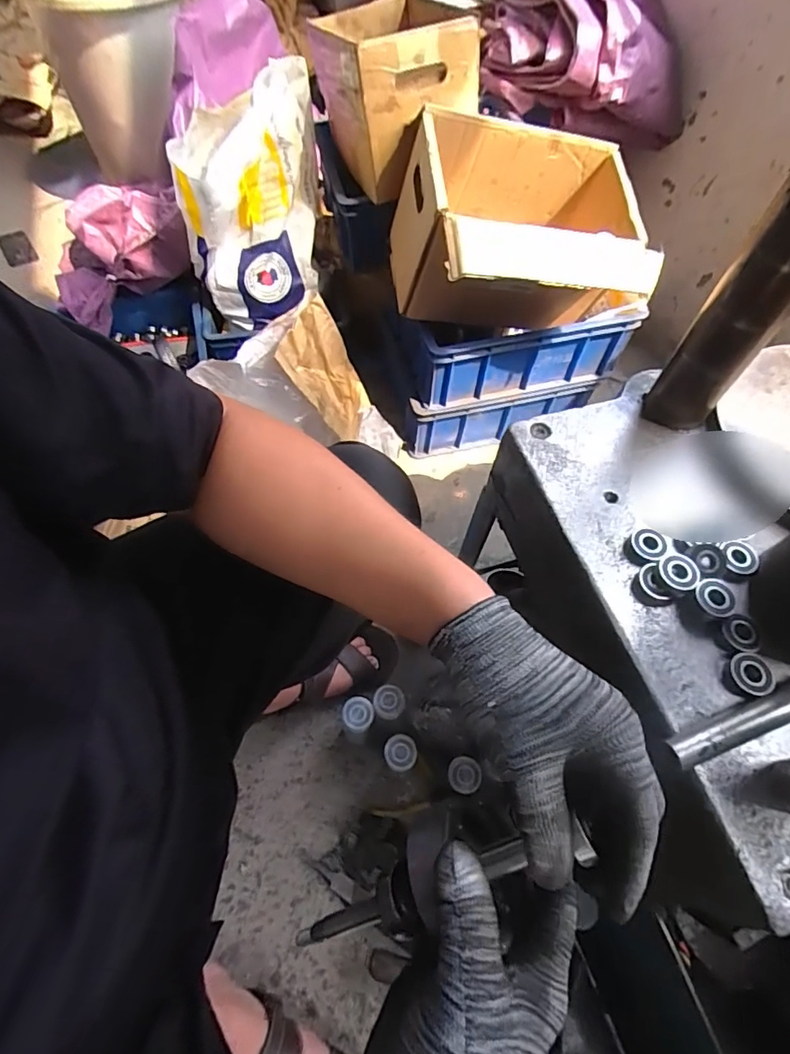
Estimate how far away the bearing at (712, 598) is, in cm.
44.3
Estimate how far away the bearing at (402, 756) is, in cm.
68.9
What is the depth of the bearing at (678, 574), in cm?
45.1
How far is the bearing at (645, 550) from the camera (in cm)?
47.6
